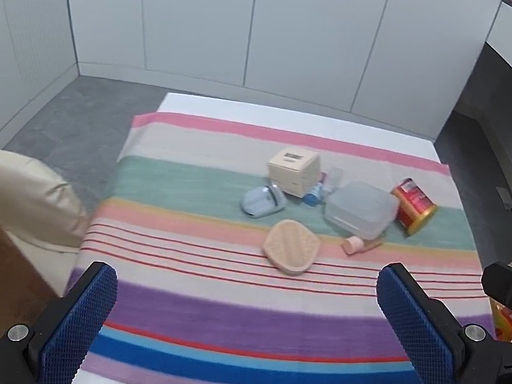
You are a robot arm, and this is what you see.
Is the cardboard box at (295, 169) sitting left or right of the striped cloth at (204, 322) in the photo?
Right

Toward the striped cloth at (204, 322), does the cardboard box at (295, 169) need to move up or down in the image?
Down

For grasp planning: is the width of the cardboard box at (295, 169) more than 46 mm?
Yes

